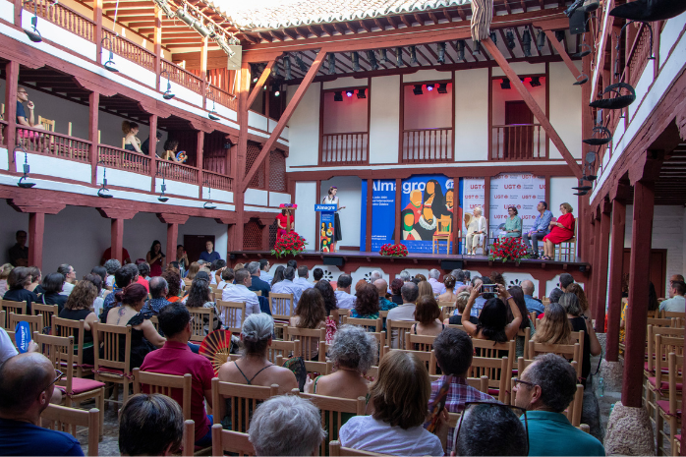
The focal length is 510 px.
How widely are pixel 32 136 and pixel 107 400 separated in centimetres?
613

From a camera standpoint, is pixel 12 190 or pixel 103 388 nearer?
pixel 103 388

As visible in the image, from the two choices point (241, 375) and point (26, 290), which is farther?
point (26, 290)

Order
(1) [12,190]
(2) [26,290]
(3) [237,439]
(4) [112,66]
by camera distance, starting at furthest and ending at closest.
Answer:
(4) [112,66]
(1) [12,190]
(2) [26,290]
(3) [237,439]

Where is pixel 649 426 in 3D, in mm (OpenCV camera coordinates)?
(2419, 1561, 4066)

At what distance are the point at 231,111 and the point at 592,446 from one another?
13.6 metres

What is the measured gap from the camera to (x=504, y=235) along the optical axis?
45.0 feet

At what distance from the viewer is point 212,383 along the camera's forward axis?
2.63 m

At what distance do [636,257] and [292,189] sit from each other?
1352 centimetres

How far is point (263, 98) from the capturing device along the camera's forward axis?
651 inches

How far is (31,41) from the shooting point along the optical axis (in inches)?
336

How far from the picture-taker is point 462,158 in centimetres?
1509

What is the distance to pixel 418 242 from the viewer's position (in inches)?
607

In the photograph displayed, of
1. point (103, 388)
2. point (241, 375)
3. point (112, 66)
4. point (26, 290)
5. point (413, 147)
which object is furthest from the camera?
point (413, 147)

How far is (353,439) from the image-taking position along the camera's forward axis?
205 cm

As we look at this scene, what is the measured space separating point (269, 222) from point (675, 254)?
10741mm

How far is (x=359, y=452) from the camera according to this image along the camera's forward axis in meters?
1.80

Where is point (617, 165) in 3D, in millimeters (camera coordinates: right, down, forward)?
(2998, -686, 5617)

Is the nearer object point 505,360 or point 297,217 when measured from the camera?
point 505,360

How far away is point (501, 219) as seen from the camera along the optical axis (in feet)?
48.2

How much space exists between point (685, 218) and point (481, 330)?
9.88m

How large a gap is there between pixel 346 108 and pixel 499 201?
6.00m

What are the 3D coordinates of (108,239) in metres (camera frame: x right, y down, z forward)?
(-6.02, 0.28, 13.22)
